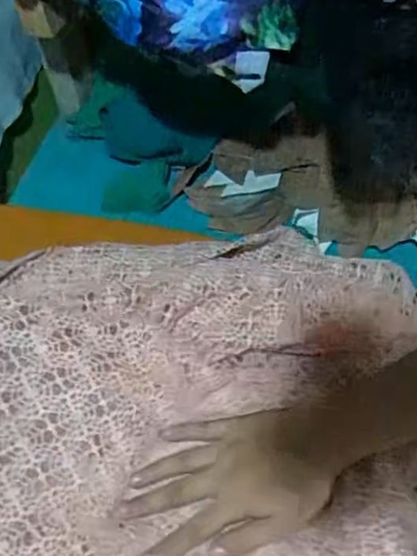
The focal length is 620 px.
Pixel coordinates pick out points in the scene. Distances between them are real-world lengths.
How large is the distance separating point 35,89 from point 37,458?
595 mm

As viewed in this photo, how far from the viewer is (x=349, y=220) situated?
73.2cm

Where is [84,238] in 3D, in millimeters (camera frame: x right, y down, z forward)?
(-127, -41, 640)

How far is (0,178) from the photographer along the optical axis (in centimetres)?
84.1

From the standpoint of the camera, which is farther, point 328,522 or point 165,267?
point 165,267

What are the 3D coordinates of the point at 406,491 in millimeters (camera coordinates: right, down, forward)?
(141, 151, 438)

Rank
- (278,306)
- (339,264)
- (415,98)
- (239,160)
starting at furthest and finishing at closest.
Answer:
1. (239,160)
2. (415,98)
3. (339,264)
4. (278,306)

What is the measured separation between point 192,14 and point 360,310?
0.924 feet

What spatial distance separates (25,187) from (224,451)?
526 mm

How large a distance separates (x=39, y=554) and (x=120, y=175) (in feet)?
1.604

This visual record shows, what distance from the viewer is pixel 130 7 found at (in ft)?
1.735

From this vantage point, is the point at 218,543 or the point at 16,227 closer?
the point at 218,543

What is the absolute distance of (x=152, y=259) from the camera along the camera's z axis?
1.746 feet

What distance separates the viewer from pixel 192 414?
477 millimetres

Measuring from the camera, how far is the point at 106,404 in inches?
17.89

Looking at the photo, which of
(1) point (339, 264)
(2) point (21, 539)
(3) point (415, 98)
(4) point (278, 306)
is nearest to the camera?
(2) point (21, 539)

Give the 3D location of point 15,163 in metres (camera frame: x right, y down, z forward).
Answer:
(-0.265, -0.158, 0.859)

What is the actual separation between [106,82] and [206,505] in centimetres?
58.0

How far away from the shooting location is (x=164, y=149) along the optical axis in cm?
78.4

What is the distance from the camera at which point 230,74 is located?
56.1cm

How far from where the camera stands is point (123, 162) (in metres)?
0.793

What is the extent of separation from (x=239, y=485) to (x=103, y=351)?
13.4 centimetres

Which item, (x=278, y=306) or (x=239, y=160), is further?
(x=239, y=160)
